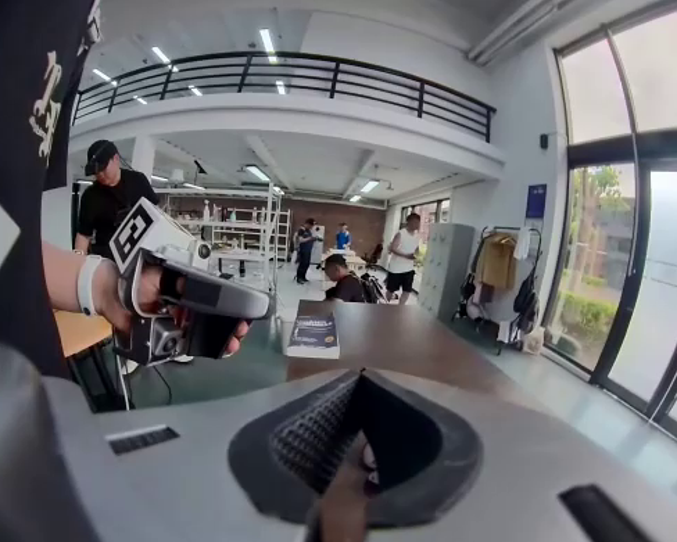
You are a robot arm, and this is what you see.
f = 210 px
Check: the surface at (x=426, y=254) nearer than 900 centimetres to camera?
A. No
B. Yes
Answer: B
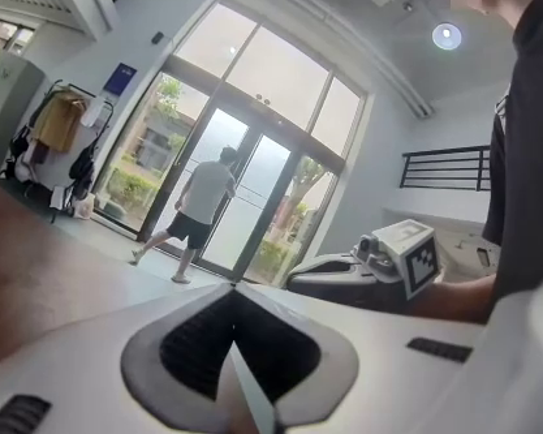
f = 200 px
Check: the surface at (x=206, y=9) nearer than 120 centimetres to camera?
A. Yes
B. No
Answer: B
